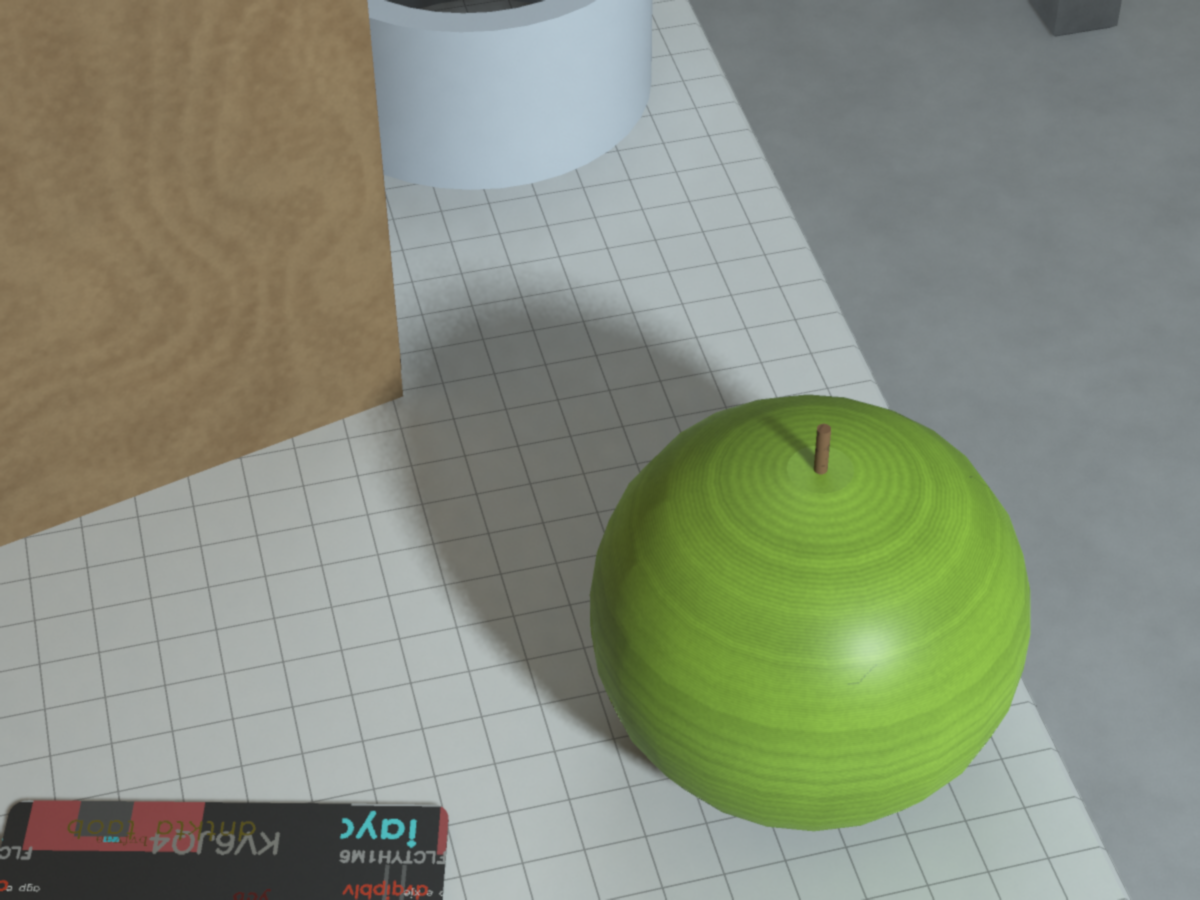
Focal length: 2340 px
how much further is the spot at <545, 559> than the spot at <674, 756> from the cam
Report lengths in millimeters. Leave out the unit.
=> 80
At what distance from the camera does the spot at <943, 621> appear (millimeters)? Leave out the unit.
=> 408
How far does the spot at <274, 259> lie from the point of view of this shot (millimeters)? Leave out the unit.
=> 494
